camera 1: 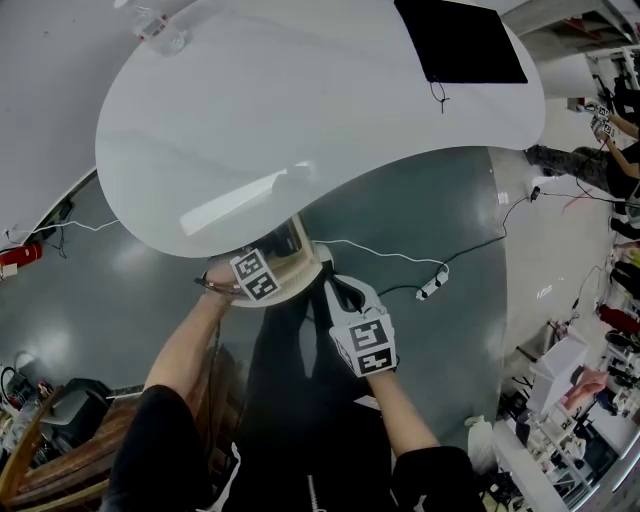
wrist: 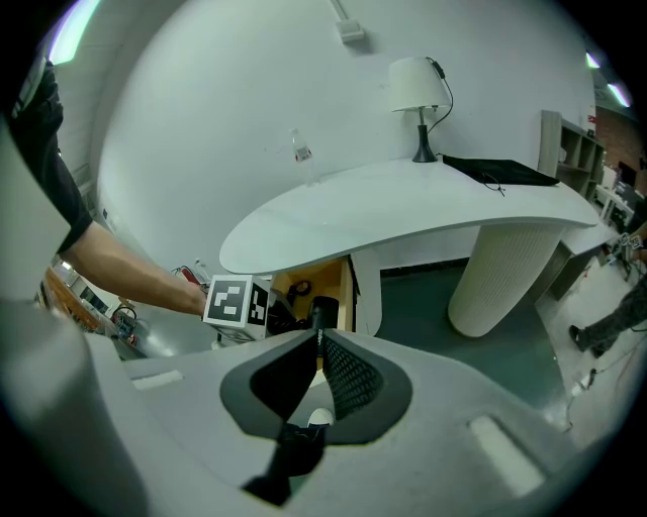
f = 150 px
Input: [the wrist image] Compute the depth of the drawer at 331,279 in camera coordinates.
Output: The camera is separated from the drawer at 331,279 by 0.494 m.
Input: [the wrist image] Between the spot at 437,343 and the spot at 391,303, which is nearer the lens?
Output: Looking at the spot at 391,303 and the spot at 437,343, what sits nearer the lens is the spot at 437,343.
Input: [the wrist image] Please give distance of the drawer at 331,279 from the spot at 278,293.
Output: distance from the drawer at 331,279 to the spot at 278,293 is roughly 0.220 m
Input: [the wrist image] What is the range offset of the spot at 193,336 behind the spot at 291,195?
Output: The distance from the camera to the spot at 193,336 exceeds that to the spot at 291,195 by 0.531 m.
